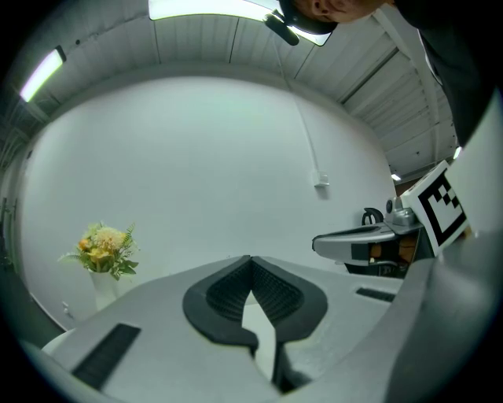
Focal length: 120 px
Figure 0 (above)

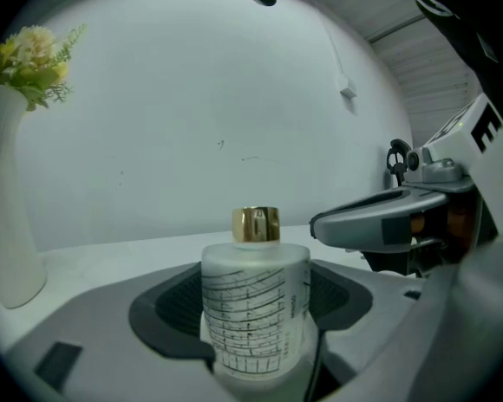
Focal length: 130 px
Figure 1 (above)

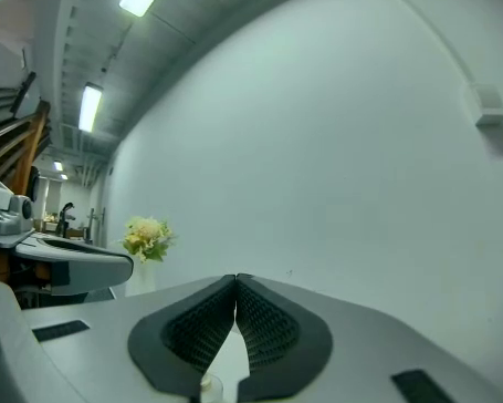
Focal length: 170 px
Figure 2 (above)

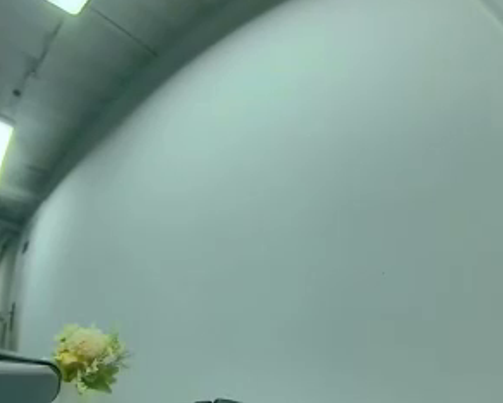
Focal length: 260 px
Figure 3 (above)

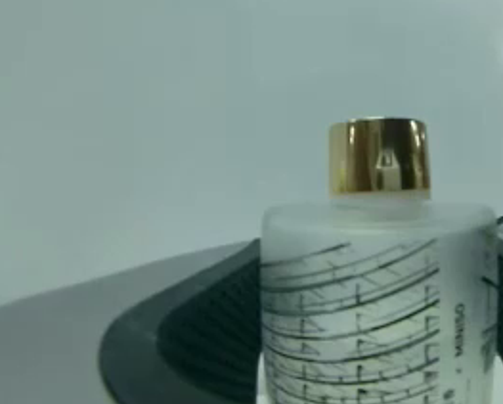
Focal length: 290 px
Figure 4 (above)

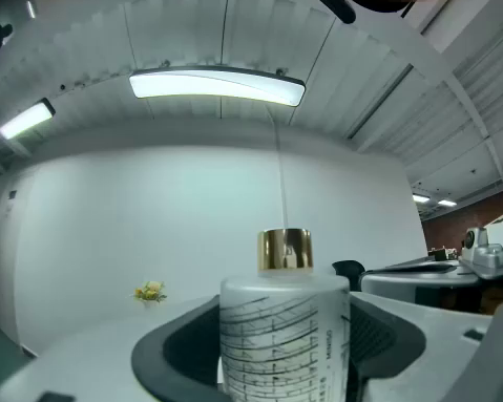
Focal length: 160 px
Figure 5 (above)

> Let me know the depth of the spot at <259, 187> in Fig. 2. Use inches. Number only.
19.3
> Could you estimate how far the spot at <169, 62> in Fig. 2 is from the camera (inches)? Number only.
49.0
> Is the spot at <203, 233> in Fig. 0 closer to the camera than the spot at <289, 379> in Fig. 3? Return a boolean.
False
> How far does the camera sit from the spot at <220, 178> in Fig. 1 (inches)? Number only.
11.5
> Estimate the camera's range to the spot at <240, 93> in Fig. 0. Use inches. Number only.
25.1
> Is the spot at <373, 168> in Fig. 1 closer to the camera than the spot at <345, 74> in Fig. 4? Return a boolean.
False
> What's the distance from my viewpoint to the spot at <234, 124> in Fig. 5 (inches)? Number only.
61.5
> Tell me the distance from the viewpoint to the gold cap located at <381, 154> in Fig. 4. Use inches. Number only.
2.8
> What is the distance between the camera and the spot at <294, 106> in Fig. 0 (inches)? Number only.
29.0
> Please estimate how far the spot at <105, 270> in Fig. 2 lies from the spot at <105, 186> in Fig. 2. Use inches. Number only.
142.8
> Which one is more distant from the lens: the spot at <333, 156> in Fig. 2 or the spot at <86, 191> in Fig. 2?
spot at <86, 191> in Fig. 2
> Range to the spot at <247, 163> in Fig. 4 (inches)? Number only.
15.7
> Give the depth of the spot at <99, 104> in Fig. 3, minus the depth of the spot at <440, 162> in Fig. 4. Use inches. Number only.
54.6
